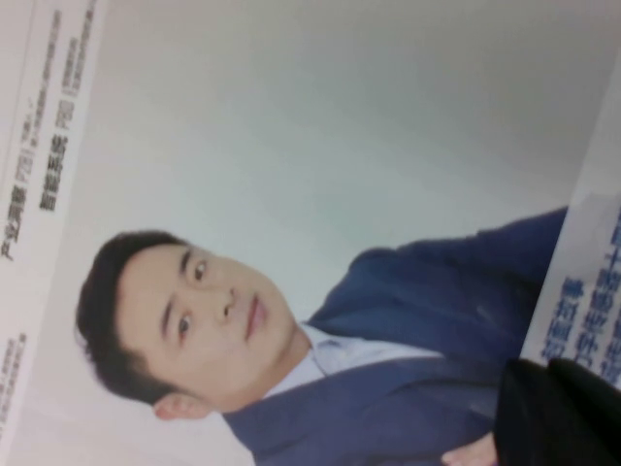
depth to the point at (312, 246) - 149 mm
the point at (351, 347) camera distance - 147 mm
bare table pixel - Can't see any bare table
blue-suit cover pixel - (291, 321)
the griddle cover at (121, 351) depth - Can't see any griddle cover
